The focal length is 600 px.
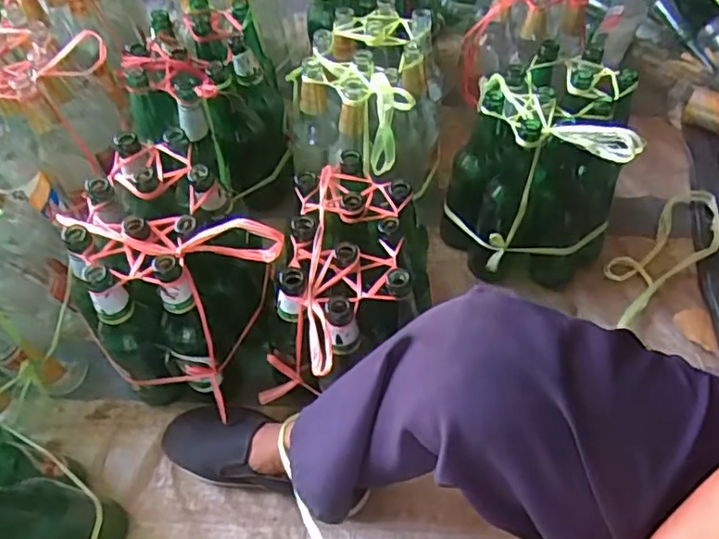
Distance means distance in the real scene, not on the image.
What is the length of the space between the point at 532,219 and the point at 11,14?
0.808 meters

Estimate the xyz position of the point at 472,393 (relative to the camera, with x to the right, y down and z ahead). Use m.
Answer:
(0.061, 0.067, 0.325)

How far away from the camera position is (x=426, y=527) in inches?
28.34

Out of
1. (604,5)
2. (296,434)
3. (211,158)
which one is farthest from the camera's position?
(604,5)

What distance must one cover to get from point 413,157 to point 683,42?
2.413ft

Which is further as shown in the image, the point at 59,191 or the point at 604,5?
the point at 604,5

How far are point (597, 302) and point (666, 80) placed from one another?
606mm

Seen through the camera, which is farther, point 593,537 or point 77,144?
point 77,144

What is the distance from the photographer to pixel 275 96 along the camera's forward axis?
3.018ft

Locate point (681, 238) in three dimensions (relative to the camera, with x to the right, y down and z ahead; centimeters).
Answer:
(53.2, -5.1, 99.4)

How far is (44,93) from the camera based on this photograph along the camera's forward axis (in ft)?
2.666

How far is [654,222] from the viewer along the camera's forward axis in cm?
103.1

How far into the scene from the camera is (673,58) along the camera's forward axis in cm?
126.3

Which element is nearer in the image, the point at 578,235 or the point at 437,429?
the point at 437,429

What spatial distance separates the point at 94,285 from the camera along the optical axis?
600 millimetres

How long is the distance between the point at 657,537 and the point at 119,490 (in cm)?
63.0

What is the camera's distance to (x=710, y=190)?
3.409 ft

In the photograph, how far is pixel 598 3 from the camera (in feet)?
4.091

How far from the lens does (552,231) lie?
88.0cm

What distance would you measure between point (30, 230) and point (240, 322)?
11.47 inches

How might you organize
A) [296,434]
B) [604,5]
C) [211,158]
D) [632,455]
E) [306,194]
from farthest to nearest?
[604,5], [211,158], [306,194], [296,434], [632,455]

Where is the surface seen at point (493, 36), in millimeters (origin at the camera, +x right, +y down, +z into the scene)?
(233, -406, 1047)

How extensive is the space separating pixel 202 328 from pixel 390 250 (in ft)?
0.749
